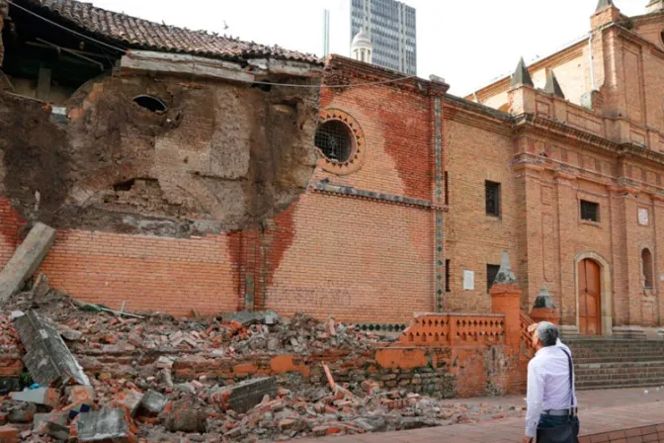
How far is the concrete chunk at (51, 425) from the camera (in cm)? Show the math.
Edge pixels: (32, 426), (69, 426)
Real size ≈ 38.8 cm
Apparent size = 69 − 32 = 37 px
Focal length ≈ 630 px
Distance from the camera = focal length × real size ÷ apparent size = 630 × 38.8 ÷ 37 = 660.6 cm
